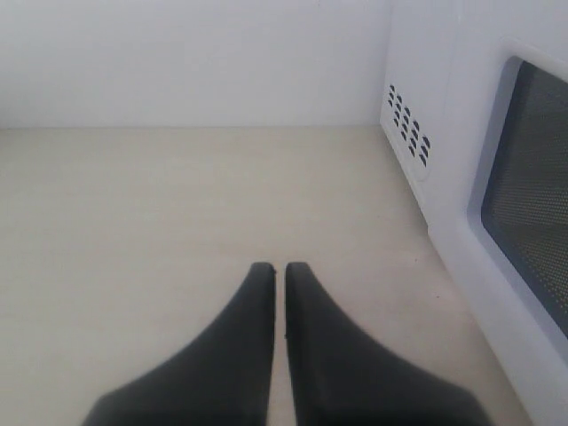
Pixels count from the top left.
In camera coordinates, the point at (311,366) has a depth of 67 millimetres.
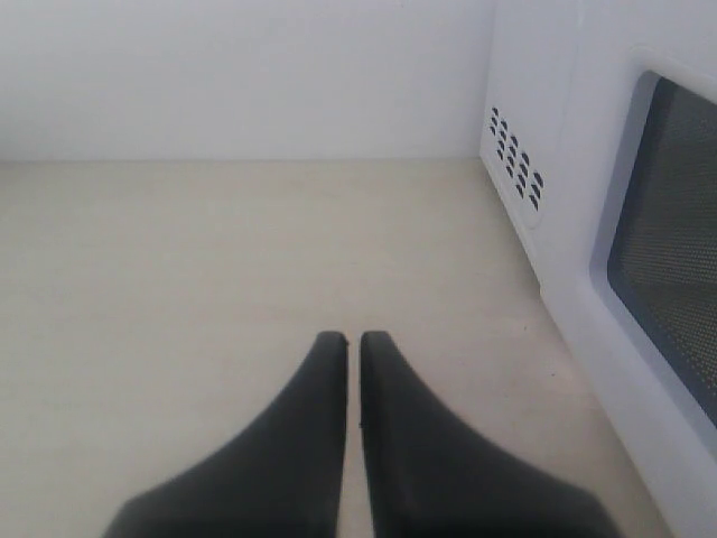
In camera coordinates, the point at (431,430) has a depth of 76 millimetres.
